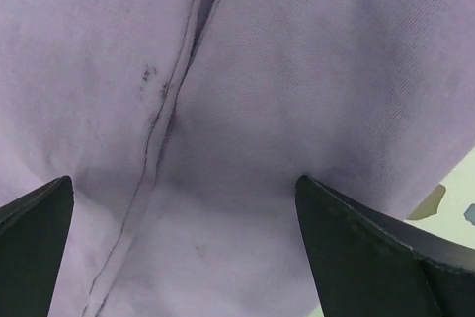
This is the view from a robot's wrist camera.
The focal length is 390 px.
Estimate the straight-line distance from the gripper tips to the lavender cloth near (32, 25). 8.2 centimetres
